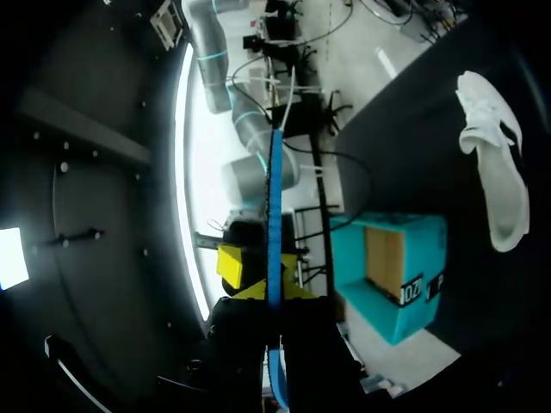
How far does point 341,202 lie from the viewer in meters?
2.603

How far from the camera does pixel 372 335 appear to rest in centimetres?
175.3

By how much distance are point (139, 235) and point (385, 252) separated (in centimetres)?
322.5

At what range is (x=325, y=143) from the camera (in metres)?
2.794

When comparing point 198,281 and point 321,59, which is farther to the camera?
point 198,281

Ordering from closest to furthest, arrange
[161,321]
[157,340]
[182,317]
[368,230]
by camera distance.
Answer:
[368,230]
[157,340]
[161,321]
[182,317]

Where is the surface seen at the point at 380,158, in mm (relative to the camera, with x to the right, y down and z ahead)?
(337, -174, 510)

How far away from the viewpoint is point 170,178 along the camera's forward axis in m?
2.575

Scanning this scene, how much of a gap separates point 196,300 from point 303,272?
1.965 meters

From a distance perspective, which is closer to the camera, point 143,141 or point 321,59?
point 321,59

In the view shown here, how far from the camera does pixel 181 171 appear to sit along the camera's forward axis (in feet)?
8.891

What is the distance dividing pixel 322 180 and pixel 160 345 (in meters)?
4.255

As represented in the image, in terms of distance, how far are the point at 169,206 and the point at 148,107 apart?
2082 mm

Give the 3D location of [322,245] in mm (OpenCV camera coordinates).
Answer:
(836, 627, 3246)

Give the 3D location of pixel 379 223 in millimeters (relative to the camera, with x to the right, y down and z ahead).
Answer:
(242, 27, 382)

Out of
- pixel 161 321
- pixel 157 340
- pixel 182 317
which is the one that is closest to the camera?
pixel 157 340

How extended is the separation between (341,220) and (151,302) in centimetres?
327.8

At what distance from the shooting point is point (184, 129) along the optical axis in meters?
2.956

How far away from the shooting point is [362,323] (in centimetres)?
206.1

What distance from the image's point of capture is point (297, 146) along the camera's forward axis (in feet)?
10.365

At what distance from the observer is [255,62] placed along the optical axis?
2977mm

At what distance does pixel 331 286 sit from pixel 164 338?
11.080 ft

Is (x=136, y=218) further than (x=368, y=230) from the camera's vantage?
Yes
